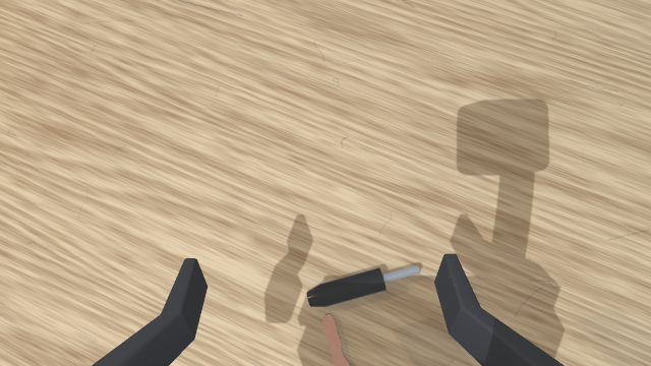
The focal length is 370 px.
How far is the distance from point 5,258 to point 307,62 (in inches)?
7.50

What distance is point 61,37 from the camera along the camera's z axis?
0.703ft

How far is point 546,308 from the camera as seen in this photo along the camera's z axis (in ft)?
0.573

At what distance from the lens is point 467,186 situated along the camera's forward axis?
0.186m

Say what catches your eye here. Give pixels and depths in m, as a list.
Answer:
- plug [355,286]: 0.171 m

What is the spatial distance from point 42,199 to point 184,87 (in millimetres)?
97

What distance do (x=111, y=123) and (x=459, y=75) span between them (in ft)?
0.624

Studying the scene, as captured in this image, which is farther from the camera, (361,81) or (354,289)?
(361,81)

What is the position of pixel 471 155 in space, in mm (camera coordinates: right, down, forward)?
(74, -14, 189)

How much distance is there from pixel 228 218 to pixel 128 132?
0.074 m

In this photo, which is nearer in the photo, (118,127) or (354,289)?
(354,289)

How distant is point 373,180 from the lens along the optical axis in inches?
7.46

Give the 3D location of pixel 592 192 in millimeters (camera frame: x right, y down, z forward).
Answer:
(131, 5, 182)

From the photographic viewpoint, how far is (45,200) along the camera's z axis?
0.652ft

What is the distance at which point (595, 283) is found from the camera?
17.5 centimetres

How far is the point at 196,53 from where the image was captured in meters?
0.207

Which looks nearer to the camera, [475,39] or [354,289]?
[354,289]

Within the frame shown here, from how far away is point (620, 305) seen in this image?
17.3 centimetres
